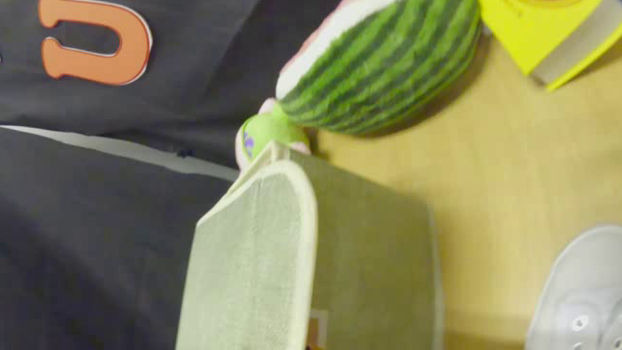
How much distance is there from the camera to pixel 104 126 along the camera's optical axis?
0.744 m

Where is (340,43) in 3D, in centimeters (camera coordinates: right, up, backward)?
(3.3, 13.9, -26.1)

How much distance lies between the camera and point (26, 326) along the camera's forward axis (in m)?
0.435

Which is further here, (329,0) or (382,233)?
(329,0)

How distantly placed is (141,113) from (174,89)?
0.149 meters

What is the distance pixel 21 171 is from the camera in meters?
0.594

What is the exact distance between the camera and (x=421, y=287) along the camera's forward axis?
0.700ft

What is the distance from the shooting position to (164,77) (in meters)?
0.602

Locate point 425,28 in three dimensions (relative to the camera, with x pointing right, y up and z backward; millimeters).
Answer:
(107, 151, -228)

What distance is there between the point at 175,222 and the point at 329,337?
0.780 metres

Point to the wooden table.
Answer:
(540, 152)

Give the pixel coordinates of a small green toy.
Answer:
(266,133)

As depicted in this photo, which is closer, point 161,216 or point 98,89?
point 98,89

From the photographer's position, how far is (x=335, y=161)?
0.449 meters

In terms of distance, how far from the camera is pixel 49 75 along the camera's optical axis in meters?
0.522

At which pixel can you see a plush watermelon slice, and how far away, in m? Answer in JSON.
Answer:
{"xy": [386, 56], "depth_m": 0.256}

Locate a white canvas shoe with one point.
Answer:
[584,325]

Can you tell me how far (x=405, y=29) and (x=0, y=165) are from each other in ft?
3.336

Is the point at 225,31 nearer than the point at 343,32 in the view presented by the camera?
No

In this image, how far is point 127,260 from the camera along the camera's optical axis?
693 millimetres

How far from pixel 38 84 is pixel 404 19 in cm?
83.7
